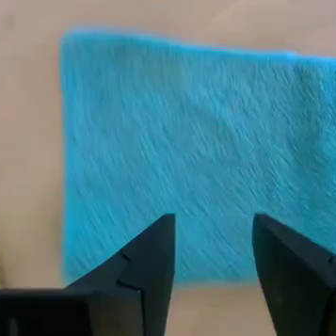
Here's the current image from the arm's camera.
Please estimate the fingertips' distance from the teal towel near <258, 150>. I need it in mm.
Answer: 103 millimetres.
